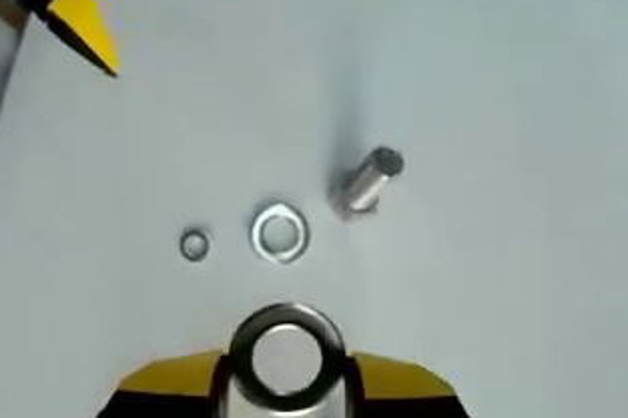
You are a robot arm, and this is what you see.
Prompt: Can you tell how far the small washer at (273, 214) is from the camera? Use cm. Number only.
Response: 25.4

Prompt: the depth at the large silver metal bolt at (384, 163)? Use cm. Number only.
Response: 19.9

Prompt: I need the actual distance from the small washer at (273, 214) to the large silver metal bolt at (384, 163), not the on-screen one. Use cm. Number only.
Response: 8.1

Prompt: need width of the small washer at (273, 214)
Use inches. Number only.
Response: 1.3

